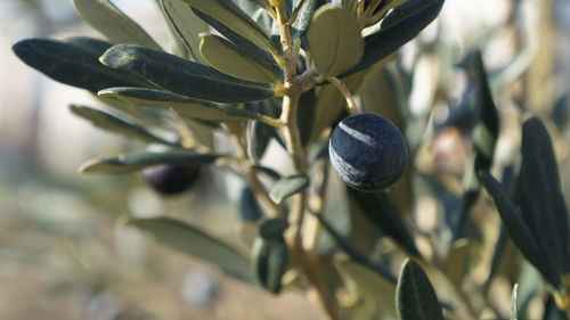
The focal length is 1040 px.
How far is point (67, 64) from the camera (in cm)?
23.4
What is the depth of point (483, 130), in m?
0.268
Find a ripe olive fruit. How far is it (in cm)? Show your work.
Location: (367, 152)
Edges: (340, 122), (395, 181)
Apparent span = sqrt((395 - 340)^2 + (181 - 122)^2) = 81 px
True span: about 1.7 cm
Distance = focal length * true span / apparent span = 1040 * 1.7 / 81 = 21.8 cm
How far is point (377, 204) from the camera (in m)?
0.271
